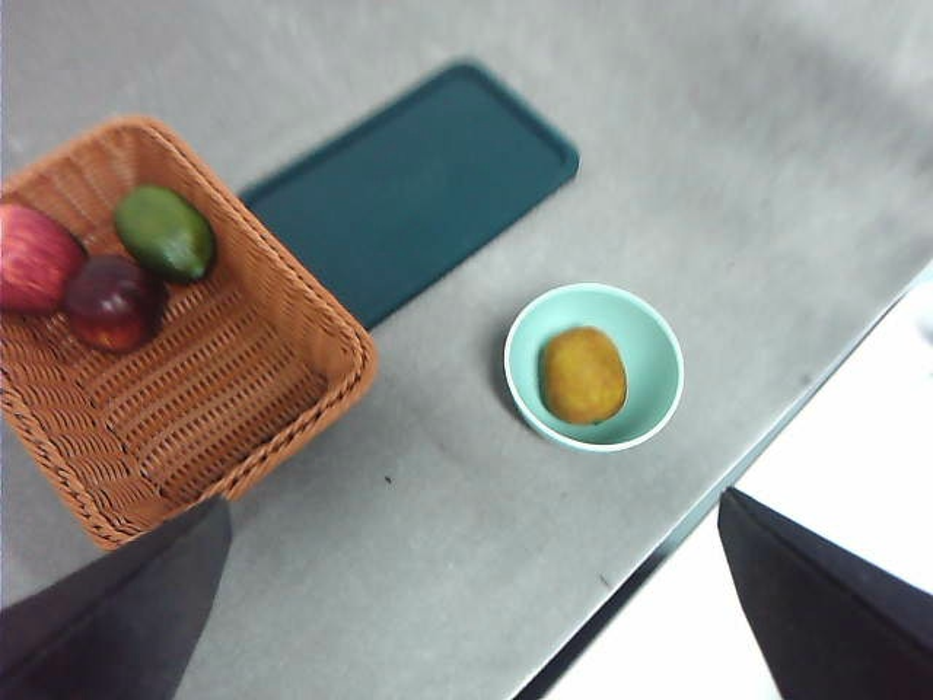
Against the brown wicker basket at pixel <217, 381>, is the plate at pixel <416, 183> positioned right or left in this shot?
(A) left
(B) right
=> B
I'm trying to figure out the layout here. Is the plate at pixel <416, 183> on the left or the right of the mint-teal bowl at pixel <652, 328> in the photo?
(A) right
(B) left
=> B
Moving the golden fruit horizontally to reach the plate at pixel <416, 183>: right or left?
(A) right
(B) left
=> B
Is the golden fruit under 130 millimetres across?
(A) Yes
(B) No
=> A
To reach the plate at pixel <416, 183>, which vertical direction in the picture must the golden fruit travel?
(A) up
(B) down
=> A
